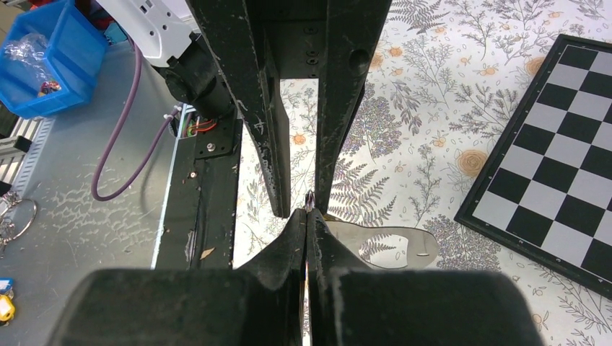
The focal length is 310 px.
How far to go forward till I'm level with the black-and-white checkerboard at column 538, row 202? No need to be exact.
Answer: about 0.12 meters
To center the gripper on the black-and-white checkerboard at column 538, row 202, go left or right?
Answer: right
